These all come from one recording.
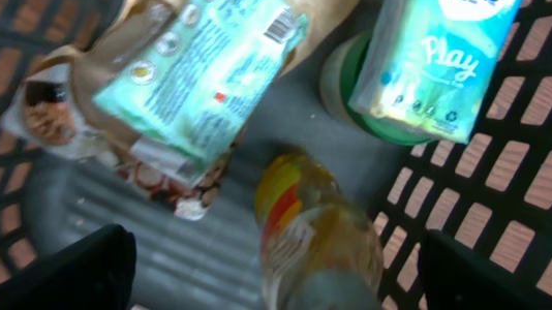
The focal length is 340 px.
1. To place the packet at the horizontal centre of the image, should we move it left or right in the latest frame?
Right.
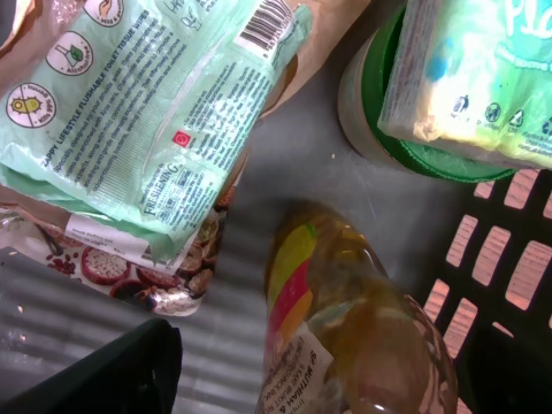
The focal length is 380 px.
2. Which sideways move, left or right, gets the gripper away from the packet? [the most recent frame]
Left.
